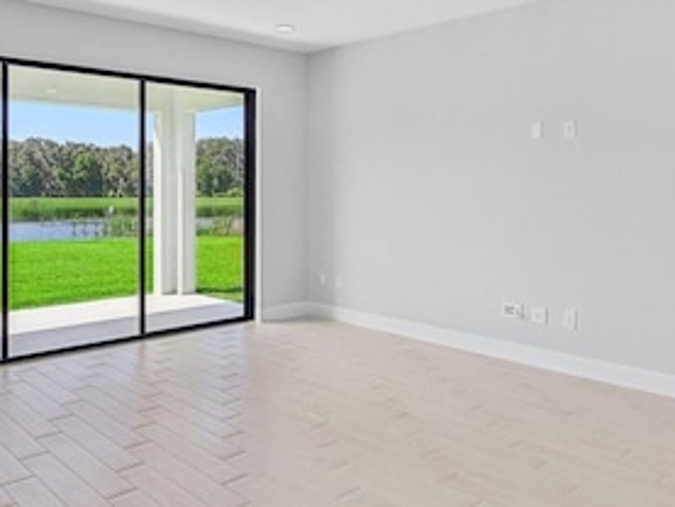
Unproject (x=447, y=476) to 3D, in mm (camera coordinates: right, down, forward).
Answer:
(497, 1012, 3082)

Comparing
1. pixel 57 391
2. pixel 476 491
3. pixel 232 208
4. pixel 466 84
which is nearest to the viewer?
pixel 476 491

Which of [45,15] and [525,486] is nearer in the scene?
[525,486]

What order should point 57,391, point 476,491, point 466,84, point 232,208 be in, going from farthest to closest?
point 232,208, point 466,84, point 57,391, point 476,491

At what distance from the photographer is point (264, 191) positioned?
20.3 ft

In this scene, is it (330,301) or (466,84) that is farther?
(330,301)

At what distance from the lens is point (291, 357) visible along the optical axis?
198 inches

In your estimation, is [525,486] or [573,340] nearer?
[525,486]

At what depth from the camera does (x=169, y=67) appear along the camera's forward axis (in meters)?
5.29

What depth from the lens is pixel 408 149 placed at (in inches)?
221

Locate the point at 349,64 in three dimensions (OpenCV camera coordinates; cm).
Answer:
(10, -186, 600)

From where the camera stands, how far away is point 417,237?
562cm

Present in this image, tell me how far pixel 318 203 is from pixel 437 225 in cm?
148

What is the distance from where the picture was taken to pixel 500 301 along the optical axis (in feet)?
16.7

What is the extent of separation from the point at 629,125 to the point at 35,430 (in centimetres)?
413

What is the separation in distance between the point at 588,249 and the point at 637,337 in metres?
0.65

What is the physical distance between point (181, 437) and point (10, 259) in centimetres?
226

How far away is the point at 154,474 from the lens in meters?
3.03

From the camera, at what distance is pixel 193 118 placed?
6272 mm

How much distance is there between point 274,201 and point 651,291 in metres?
3.44

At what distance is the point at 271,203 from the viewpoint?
6.26 metres

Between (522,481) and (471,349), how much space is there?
7.48 feet

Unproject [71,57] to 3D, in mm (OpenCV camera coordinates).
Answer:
(-2081, -1543, 4695)
